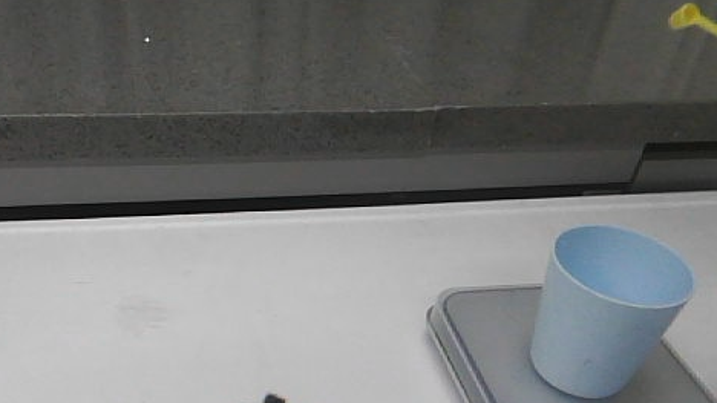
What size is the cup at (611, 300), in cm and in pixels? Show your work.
True size ≈ 10.1 cm
Edge pixels: (580, 395), (635, 231)
Size in the image = √((635 - 580)² + (395 - 231)²) = 173 px
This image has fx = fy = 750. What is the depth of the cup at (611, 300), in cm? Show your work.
Depth = focal length · true size / size in the image = 750 · 10.1 / 173 = 43.8 cm
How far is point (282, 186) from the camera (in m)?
0.660
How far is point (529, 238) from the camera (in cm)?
64.8
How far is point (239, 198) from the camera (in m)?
0.662
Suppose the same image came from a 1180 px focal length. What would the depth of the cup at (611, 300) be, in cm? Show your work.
Depth = focal length · true size / size in the image = 1180 · 10.1 / 173 = 68.9 cm
